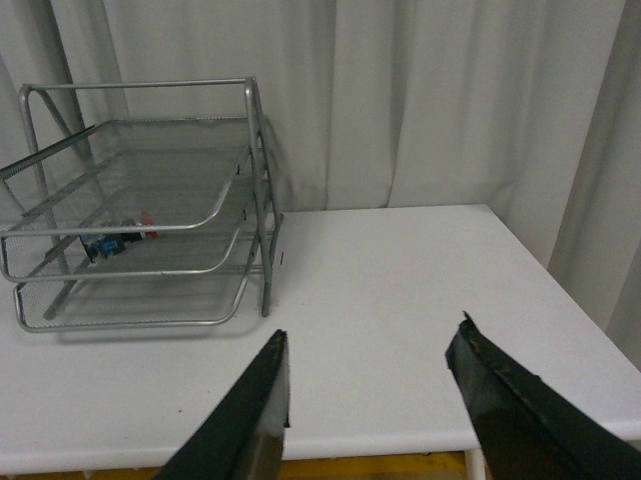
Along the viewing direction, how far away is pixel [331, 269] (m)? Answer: 0.593
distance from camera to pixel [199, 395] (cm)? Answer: 40.8
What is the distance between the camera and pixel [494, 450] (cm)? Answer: 8.0
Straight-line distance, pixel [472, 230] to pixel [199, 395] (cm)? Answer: 50.3
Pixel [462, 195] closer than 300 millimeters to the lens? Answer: No
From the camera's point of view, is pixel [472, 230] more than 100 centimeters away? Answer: No
